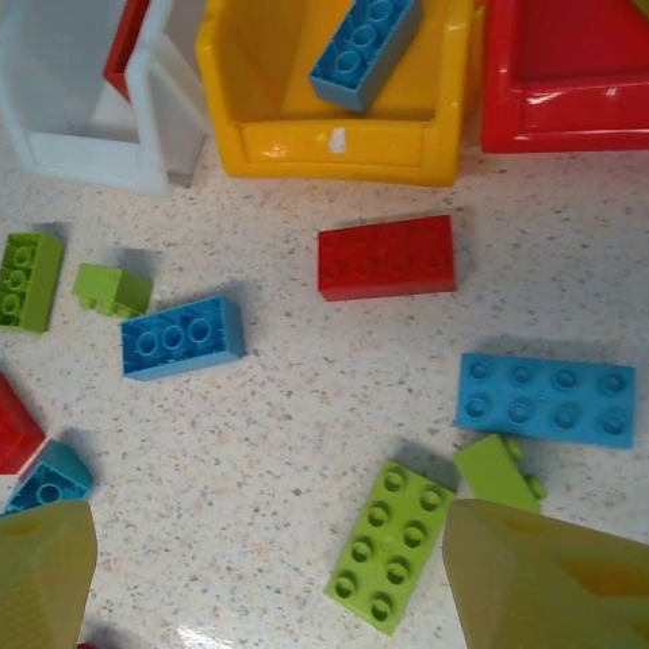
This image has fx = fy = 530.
Q1. Would you disagree or agree with calling it a mistake to say the lime green lego @ (395,534) is right of the gripper from the camera's view?
A1. Disagree.

Q2. A person faces the camera. To push the lime green lego @ (395,534) toward the small green block @ (106,290), which way should they slide it, their right or left?
A2. Right.

